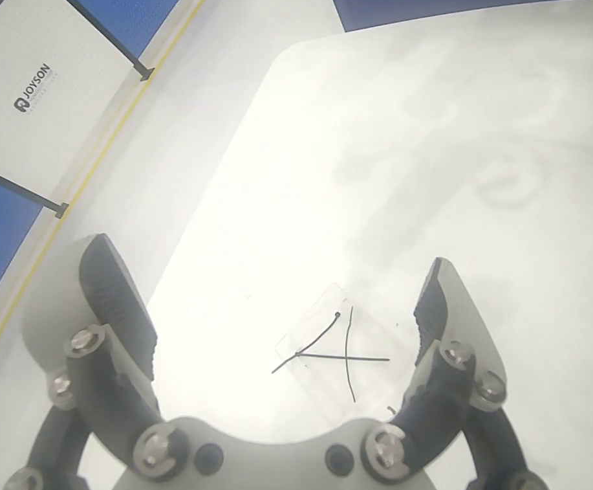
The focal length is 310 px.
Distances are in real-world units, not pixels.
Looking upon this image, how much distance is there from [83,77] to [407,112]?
9.756ft

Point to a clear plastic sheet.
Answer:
(330, 319)

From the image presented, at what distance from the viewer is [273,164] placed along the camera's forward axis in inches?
18.88

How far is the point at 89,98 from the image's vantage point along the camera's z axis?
96.26 inches

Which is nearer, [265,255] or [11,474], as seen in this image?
[265,255]

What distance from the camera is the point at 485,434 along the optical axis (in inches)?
2.93

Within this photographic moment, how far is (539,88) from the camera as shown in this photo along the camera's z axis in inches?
13.20

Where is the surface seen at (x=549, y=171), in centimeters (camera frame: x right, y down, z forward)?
(24.4, -7.0, 30.0)

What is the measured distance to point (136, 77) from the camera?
2759 millimetres

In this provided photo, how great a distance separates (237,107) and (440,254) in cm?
183.3

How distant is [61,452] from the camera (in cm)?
6.4

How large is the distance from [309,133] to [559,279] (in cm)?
35.2

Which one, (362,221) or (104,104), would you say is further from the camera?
(104,104)

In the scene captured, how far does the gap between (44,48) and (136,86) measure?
30.42 inches

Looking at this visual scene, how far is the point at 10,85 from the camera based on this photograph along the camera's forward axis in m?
1.988

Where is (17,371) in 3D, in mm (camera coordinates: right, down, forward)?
(-1903, 863, 1909)

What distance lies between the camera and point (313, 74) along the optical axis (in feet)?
1.705

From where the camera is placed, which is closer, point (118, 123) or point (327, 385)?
point (327, 385)
